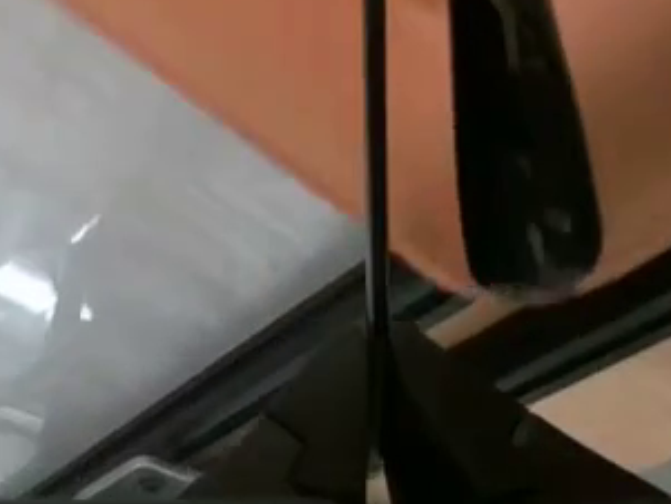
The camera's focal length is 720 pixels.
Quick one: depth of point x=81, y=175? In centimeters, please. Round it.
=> It's roughly 18cm from the lens.
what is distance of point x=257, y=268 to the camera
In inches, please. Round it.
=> 8in, roughly.
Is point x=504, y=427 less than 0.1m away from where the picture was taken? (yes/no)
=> yes
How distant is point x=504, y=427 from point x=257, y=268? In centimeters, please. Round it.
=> It's about 14cm.
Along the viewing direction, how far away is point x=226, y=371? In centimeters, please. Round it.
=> I'd say 23cm.
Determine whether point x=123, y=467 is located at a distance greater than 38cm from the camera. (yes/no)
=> no
